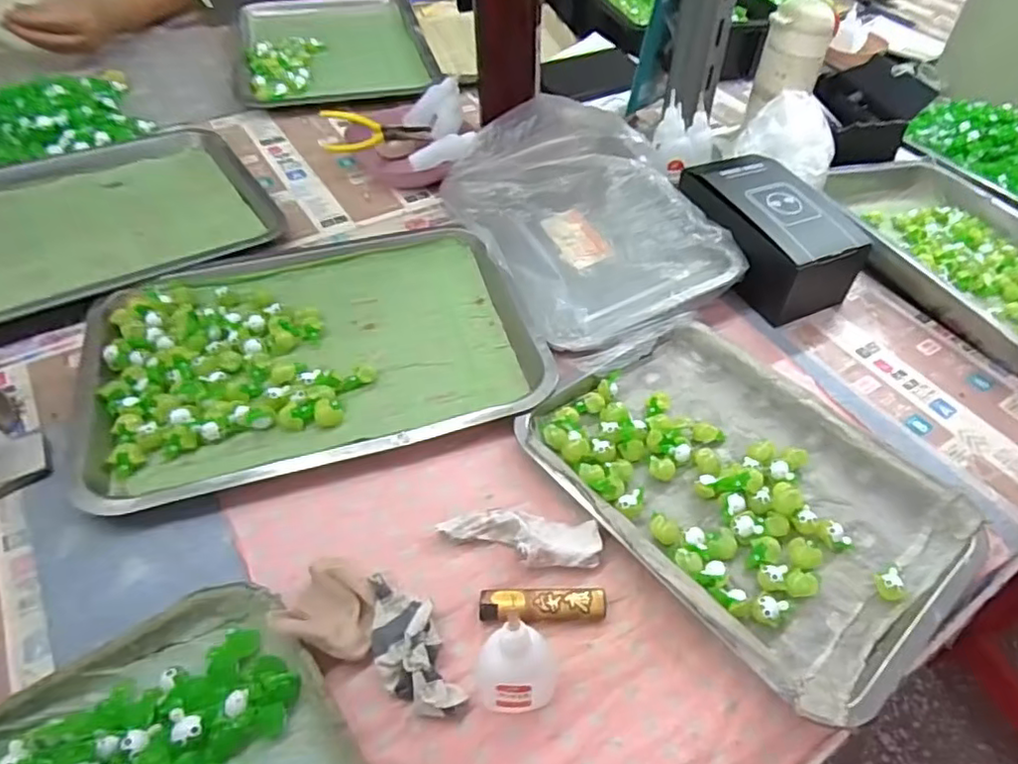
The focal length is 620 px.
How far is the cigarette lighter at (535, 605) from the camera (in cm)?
39.7
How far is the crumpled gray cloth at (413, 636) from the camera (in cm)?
37.1
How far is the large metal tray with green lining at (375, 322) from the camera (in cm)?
52.6
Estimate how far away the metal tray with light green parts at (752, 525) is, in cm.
45.9
